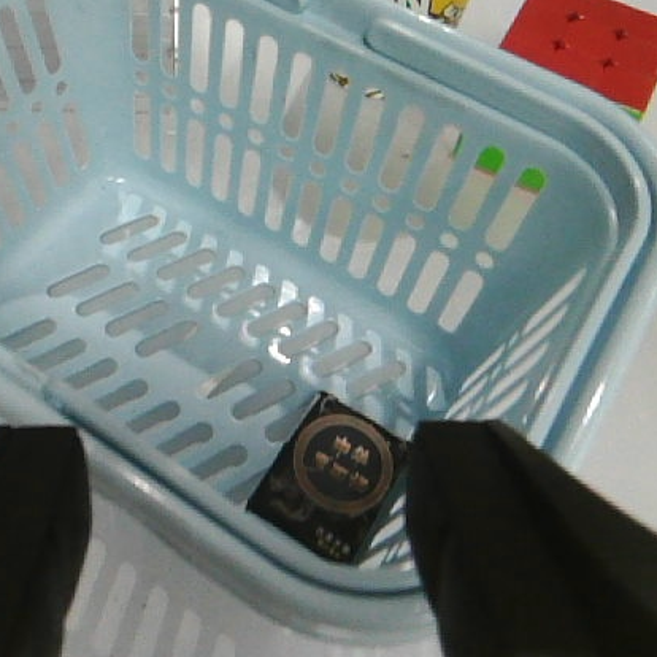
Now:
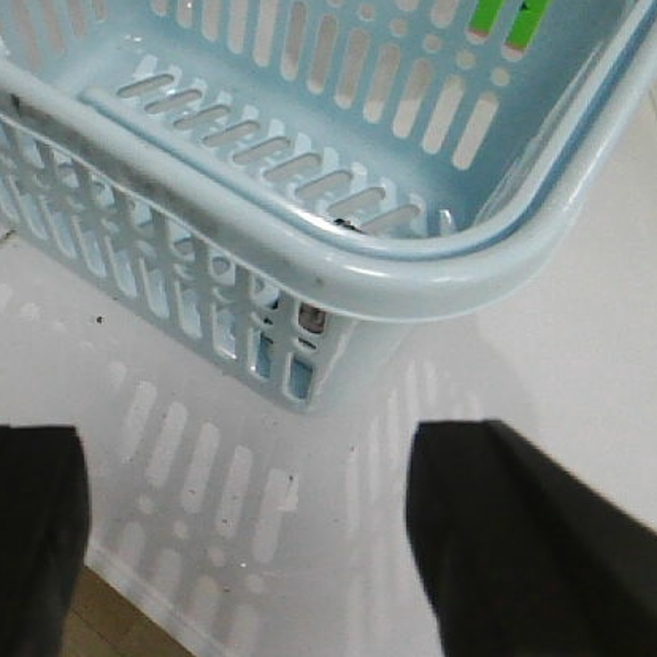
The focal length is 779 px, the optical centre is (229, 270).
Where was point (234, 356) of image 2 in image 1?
hidden
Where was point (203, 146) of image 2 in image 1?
[187, 298]
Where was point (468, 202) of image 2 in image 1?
[457, 362]
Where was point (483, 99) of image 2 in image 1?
[467, 275]
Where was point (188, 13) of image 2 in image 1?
[171, 159]
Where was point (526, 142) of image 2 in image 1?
[510, 332]
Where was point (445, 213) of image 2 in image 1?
[432, 370]
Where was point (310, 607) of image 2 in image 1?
out of view
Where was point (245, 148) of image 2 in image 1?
[229, 298]
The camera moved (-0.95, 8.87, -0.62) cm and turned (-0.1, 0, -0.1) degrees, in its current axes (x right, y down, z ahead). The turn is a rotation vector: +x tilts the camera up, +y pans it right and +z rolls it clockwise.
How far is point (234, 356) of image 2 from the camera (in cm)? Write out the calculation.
Match in image 1: hidden, so can't triangulate
Estimated depth ≈ 37.1 cm
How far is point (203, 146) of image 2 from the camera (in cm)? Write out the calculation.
Match in image 1: (187, 298)
Lens distortion: small
Corrected for the turn = (187, 298) rotated by (0.1, 0, 0.1) degrees = (187, 297)
Shift in y = 297 - 146 = 151 px
Pixels from centre = 297 - 270 = 27 px
Depth = (focal length · move down - pixels from centre · move ahead) / shift = (779 · 8.87 - 27 · (-0.62)) / 151 = (6909.73 - (-16.74)) / 151 = 6926.47 / 151 = 45.9 cm
